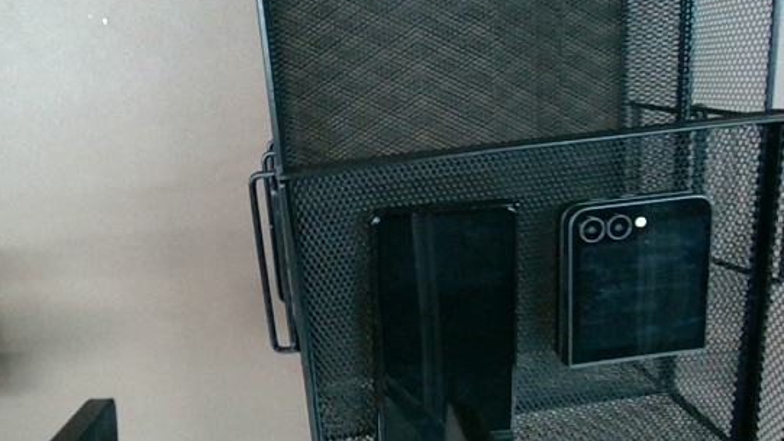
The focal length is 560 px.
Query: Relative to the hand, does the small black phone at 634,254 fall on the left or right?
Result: Right
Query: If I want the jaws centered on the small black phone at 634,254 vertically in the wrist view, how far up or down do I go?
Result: Up by 0.028 meters
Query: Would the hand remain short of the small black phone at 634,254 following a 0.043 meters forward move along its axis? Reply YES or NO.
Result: YES
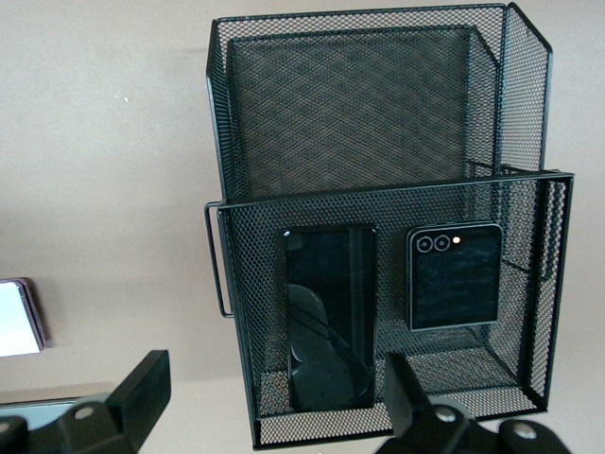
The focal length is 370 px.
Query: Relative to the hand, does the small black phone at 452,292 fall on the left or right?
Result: Right
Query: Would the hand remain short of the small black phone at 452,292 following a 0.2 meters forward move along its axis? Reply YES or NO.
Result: NO
